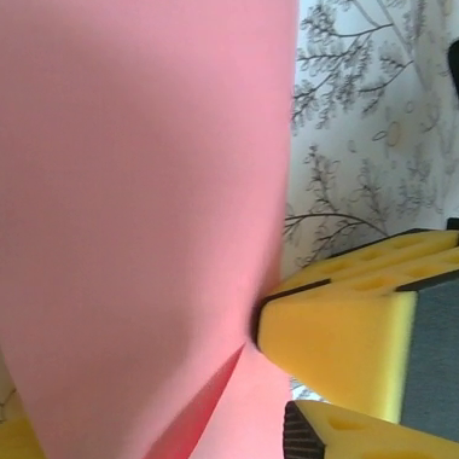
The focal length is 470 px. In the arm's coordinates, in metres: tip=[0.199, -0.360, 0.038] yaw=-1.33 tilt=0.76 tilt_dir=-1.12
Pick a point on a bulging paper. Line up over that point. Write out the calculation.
Bulging paper: at (132, 199)
Going straight down, the gripper lands at: (138, 384)
Gap right in the image: about 0.003 m
Gap up in the image: about 0.041 m
Image right, in the arm's axes = (cos(yaw), sin(yaw)) = (cos(-1.33), sin(-1.33)) = (0.238, -0.971)
Image up, in the arm's axes = (-sin(yaw), cos(yaw)) = (0.971, 0.238)
Move = gap right * image right + gap up * image up = 0.003 * (0.238, -0.971) + 0.041 * (0.971, 0.238) = (0.041, 0.007) m
Target = tip + move = (0.199, -0.360) + (0.041, 0.007) = (0.240, -0.353) m
Distance to move = sqrt(0.041^2 + 0.007^2) = 0.042 m
Lined up before the move (within 0.02 m)? 0.042 >= 0.02, so no
